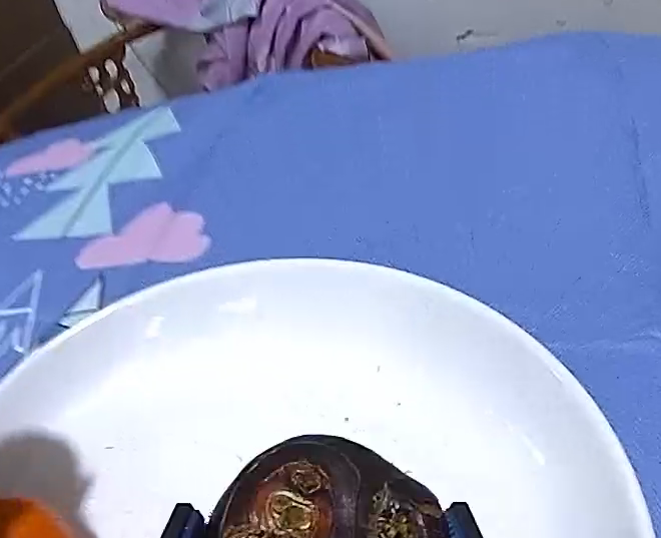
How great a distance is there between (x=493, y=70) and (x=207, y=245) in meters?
0.22

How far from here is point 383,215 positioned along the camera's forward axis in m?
0.30

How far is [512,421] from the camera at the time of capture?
0.18 metres

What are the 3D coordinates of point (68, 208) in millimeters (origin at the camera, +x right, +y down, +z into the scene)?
(-175, -45, 388)

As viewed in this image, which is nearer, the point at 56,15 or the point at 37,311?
the point at 37,311

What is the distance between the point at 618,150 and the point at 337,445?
25.9 centimetres

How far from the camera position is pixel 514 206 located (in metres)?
0.28

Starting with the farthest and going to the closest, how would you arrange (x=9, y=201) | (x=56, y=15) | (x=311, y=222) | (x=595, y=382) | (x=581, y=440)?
(x=56, y=15), (x=9, y=201), (x=311, y=222), (x=595, y=382), (x=581, y=440)

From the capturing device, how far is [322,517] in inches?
4.08

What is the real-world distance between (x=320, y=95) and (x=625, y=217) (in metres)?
0.22

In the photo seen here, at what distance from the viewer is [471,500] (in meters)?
0.18

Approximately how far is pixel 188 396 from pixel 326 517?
0.457 ft

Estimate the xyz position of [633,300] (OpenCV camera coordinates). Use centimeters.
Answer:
(12.3, 0.9, 23.0)

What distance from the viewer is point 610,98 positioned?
339mm

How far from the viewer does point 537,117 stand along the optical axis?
336 mm

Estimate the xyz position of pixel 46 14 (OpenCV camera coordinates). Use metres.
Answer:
(-0.621, -0.590, 1.197)

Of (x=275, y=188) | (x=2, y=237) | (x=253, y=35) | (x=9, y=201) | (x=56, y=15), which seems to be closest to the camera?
(x=275, y=188)

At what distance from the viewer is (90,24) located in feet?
4.15

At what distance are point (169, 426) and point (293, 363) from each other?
0.05m

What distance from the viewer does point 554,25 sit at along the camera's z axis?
1.10 metres

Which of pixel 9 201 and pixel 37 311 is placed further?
pixel 9 201

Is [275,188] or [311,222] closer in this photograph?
[311,222]

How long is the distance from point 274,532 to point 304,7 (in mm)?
851
